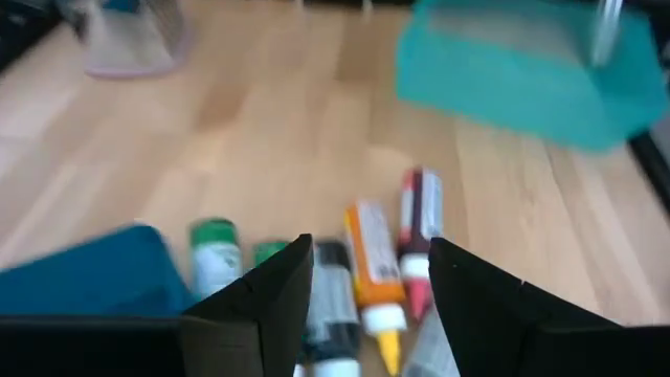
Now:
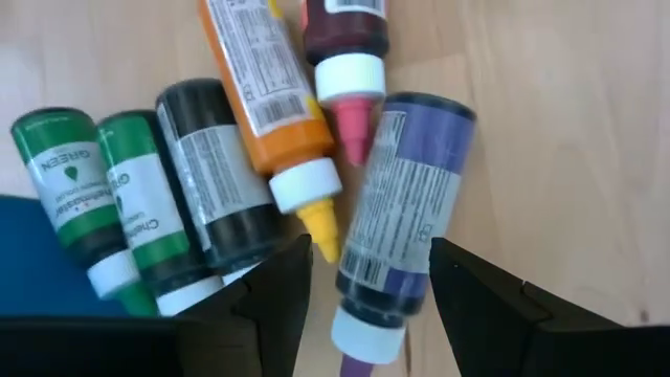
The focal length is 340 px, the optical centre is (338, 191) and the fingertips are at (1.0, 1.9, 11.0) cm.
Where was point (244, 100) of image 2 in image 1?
[368, 260]
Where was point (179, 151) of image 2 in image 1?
[321, 276]
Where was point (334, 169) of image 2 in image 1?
[403, 315]
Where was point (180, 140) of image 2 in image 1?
[324, 271]
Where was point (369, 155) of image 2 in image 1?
[425, 315]
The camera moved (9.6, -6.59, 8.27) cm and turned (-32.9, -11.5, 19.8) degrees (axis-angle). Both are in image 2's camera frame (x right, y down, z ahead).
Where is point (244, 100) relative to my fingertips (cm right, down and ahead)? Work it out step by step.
Same point in image 1: (368, 260)
Lens distortion: small
With the camera's turn undone = (368, 260) rotated by (32.9, 11.5, -19.8) degrees = (431, 30)
Disparity in x = 431 - 244 = 187 px
Pixels from centre = 431 - 338 = 93 px
Depth = (focal length * move right - pixels from centre * move ahead) / disparity = (340 * 9.6 - 93 * 8.27) / 187 = (3264 - 769.11) / 187 = 2494.89 / 187 = 13.3 cm
Right of the camera = (x - centre x) * depth / focal length = (244 - 338) * 13.3 / 340 = -3.7 cm
Down from the camera = (y - centre y) * depth / focal length = (100 - 191) * 13.3 / 340 = -3.6 cm
Offset = (right, down, depth) - fingertips = (-3.7, -3.6, 13.3) - (1.0, 1.9, 11.0) = (-4.7, -5.5, 2.3) cm
Would the fingertips close on that exact spot? no
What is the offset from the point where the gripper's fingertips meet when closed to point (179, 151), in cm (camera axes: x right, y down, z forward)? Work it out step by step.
Same point in image 1: (321, 276)
Lens distortion: small
With the camera's turn undone = (321, 276) rotated by (32.9, 11.5, -19.8) degrees = (386, 66)
Disparity in x = 386 - 179 = 207 px
Pixels from centre = 386 - 338 = 48 px
Depth = (focal length * move right - pixels from centre * move ahead) / disparity = (340 * 9.6 - 48 * 8.27) / 207 = (3264 - 396.96) / 207 = 2867.04 / 207 = 13.9 cm
Right of the camera = (x - centre x) * depth / focal length = (179 - 338) * 13.9 / 340 = -6.5 cm
Down from the camera = (y - centre y) * depth / focal length = (151 - 191) * 13.9 / 340 = -1.6 cm
Offset = (right, down, depth) - fingertips = (-6.5, -1.6, 13.9) - (1.0, 1.9, 11.0) = (-7.5, -3.5, 2.9) cm
Would the fingertips close on that exact spot? no
